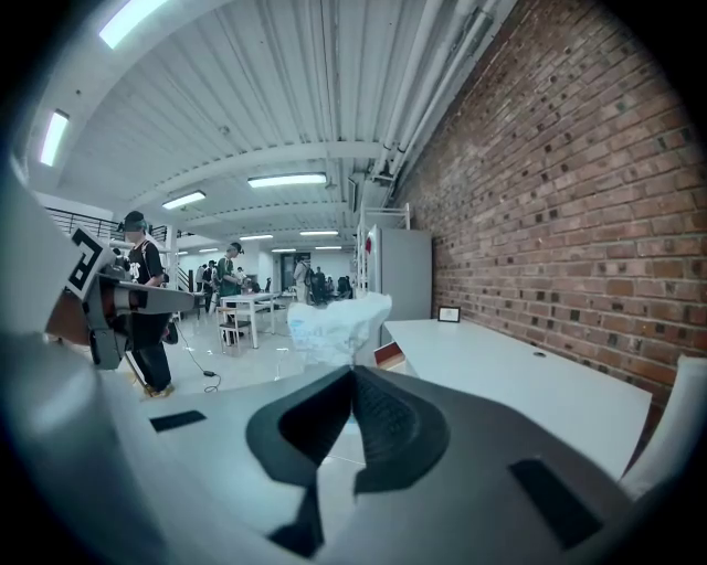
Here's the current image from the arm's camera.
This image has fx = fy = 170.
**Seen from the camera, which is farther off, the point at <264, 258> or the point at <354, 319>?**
point at <264, 258>

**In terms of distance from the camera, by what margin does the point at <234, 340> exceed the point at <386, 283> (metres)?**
0.76

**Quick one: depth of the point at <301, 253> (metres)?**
4.13

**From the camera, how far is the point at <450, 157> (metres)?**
1.11

